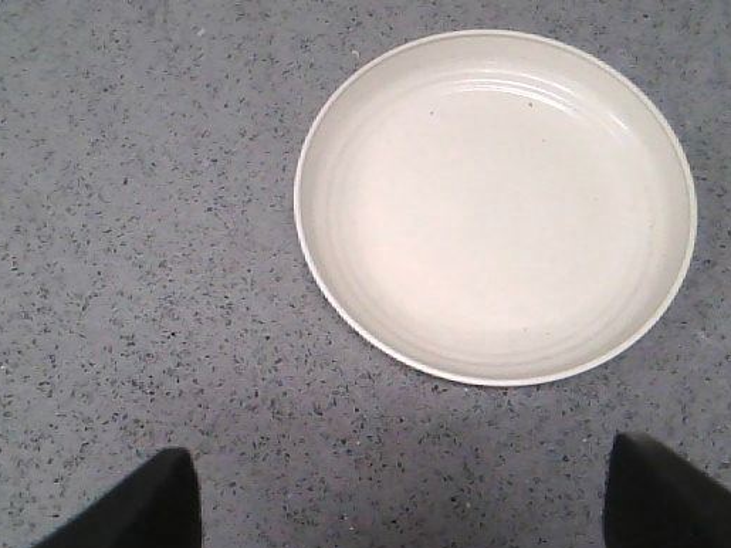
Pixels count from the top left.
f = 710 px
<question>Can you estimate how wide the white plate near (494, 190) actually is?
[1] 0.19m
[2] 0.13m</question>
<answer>1</answer>
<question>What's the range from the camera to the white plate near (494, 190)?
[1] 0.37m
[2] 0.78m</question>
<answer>1</answer>
